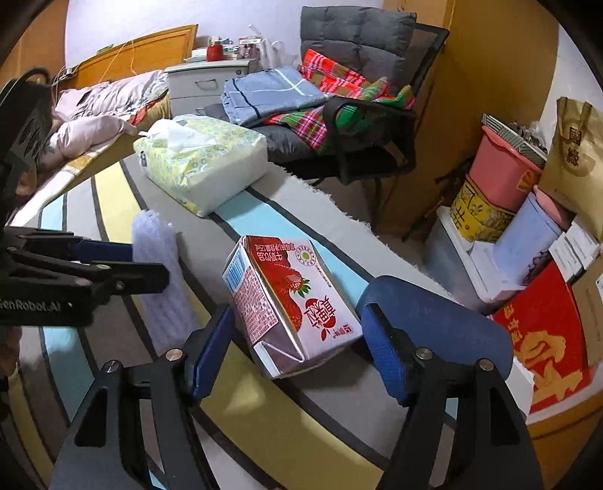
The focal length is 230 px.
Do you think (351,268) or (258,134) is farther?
(258,134)

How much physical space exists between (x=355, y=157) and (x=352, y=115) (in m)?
0.151

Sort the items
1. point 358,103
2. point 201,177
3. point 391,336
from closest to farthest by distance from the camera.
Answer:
point 391,336
point 201,177
point 358,103

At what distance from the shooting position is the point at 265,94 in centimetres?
53.7

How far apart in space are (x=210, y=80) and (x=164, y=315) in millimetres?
1019

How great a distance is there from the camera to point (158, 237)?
0.468 ft

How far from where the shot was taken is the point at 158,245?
14.1 cm

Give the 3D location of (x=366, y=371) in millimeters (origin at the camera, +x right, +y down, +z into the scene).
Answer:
(47, 80, 133)

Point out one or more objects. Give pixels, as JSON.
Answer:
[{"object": "pink bucket", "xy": [501, 170]}, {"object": "strawberry milk carton", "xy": [290, 302]}, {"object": "paper bag", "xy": [577, 162]}]

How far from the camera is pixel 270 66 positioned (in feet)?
2.829

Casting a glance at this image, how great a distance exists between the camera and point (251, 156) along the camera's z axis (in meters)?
0.194

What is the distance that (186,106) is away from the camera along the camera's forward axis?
0.822 m

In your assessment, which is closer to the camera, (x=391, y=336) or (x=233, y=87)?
(x=391, y=336)

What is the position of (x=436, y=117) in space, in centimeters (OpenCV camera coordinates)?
(44.2, -41.7, 54.2)

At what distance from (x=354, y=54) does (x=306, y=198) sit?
1.828 feet

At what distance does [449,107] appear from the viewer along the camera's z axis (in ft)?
1.643

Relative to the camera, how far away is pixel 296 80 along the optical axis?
0.581m

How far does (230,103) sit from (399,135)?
18.09 inches
